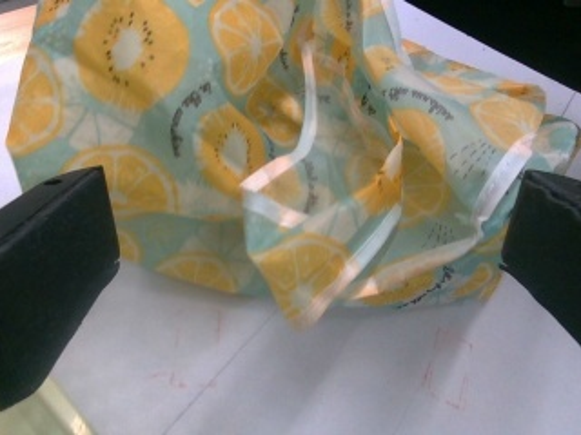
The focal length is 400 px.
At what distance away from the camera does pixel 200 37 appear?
0.528ft

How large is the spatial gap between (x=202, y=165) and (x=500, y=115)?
124 millimetres

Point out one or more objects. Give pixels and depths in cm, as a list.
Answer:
- cloth (280, 154): 19.8 cm

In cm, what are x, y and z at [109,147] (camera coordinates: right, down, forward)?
(-7.6, -2.9, 16.4)

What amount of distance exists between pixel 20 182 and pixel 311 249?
0.417 ft

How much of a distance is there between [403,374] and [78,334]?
18.6cm

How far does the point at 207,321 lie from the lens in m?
0.23

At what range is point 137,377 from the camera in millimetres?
203

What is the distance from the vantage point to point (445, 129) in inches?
6.06

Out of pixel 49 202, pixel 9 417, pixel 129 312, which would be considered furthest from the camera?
pixel 129 312

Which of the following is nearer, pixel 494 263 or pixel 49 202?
pixel 49 202

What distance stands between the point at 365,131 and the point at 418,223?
0.06 meters

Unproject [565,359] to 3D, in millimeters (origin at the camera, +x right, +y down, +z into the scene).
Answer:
(183, 95, 263)

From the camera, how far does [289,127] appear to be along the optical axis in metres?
0.22

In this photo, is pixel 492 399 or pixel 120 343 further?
pixel 492 399

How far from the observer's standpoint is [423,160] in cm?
16.0

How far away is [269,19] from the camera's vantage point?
0.618ft

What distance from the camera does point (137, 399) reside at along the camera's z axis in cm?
19.8
